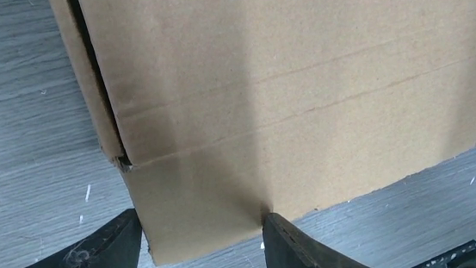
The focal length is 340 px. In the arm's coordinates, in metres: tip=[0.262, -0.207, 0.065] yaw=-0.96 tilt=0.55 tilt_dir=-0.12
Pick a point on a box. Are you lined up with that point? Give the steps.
Box: at (250, 91)
Going straight down, the gripper lands at: (199, 213)
Offset right in the image ~ 0.014 m
Offset up in the image ~ 0.056 m
Image right, in the arm's axes = (cos(yaw), sin(yaw)) = (cos(-0.96), sin(-0.96)) = (0.574, -0.819)
Image up, in the arm's axes = (-sin(yaw), cos(yaw)) = (0.819, 0.574)
Move = offset right * image right + offset up * image up = 0.014 * (0.574, -0.819) + 0.056 * (0.819, 0.574) = (0.054, 0.021) m
New position = tip + move = (0.262, -0.207) + (0.054, 0.021) = (0.316, -0.186) m
Length of the move = sqrt(0.054**2 + 0.021**2) = 0.058 m
Lined up (within 0.02 m)? 0.058 >= 0.02, so no
